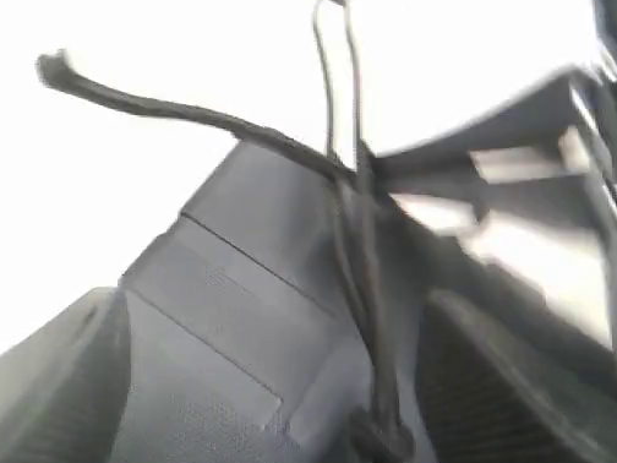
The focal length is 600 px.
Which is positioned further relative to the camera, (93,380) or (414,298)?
(414,298)

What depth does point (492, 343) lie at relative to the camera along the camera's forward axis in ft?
0.312

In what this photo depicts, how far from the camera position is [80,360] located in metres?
0.091

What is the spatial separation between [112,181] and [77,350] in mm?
239

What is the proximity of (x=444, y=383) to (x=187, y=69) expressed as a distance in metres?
0.286

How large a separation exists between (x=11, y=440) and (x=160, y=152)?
26.8cm

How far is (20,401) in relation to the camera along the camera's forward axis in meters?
0.074

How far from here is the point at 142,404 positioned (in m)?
0.212

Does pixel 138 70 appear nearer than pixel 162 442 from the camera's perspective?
No

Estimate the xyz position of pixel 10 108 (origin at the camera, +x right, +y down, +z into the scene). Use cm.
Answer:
(-16.5, -6.8, 32.6)

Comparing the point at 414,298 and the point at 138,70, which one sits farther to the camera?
the point at 138,70

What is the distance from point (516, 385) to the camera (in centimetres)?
8.3

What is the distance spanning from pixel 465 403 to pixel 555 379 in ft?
0.056

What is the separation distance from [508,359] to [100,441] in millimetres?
68

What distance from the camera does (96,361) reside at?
0.098 m

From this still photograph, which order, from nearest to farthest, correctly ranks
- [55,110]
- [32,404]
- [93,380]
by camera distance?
[32,404]
[93,380]
[55,110]

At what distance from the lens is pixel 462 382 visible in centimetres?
10.0

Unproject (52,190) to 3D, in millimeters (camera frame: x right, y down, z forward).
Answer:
(-133, -21, 308)

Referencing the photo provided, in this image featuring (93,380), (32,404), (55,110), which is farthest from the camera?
(55,110)

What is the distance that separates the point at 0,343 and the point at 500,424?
25.1cm

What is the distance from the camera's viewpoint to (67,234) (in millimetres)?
299

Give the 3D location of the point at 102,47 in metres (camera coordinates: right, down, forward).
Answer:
(-0.122, -0.109, 0.349)

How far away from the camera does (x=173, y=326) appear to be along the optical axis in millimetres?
223
